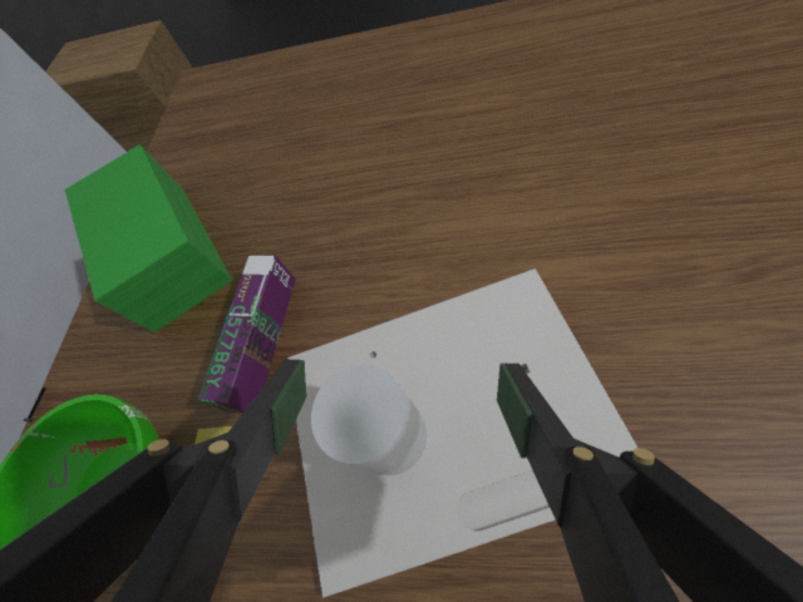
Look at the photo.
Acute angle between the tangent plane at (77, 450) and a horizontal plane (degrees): 43
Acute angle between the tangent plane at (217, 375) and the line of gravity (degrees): 90
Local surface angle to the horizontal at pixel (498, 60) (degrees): 0
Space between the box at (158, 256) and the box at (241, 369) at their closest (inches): 1.4
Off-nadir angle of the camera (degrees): 30
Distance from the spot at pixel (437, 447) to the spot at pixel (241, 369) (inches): 5.1
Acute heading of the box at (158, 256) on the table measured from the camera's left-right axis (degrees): 55
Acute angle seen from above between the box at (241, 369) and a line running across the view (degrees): 82
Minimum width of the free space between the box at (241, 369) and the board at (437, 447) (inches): 0.6
